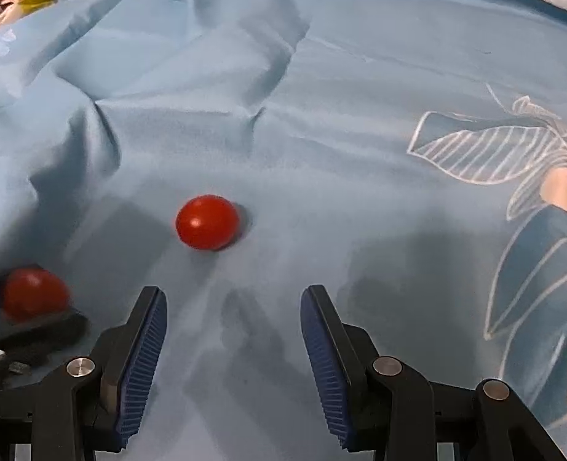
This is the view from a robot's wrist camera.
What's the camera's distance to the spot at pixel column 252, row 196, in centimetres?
19.9

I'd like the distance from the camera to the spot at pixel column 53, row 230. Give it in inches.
7.2

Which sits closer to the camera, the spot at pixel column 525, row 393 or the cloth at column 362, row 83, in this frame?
spot at pixel column 525, row 393

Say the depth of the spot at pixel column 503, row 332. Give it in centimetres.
15.1

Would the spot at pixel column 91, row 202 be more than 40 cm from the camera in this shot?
no

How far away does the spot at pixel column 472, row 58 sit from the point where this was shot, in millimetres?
261

